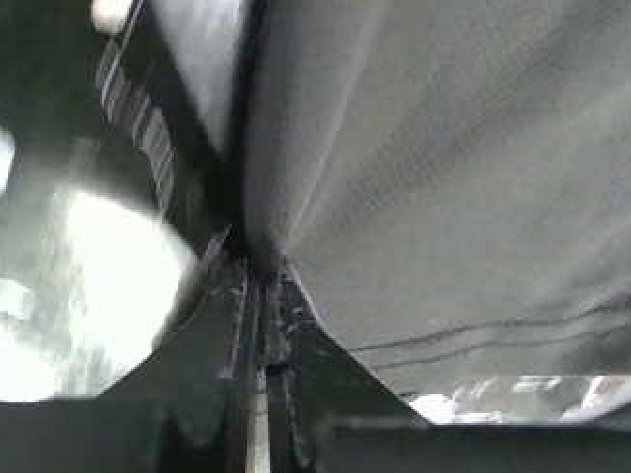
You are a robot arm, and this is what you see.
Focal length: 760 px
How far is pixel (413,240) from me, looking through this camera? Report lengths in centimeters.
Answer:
approx. 17.0 centimeters
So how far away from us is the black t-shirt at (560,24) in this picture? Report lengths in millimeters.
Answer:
approx. 141 millimeters
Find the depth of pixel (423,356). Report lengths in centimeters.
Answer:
approx. 20.5 centimeters
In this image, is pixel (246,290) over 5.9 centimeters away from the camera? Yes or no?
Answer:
yes
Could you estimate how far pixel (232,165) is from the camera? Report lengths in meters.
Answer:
approx. 0.131 meters
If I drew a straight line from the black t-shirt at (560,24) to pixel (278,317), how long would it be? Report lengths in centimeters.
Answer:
approx. 7.9 centimeters
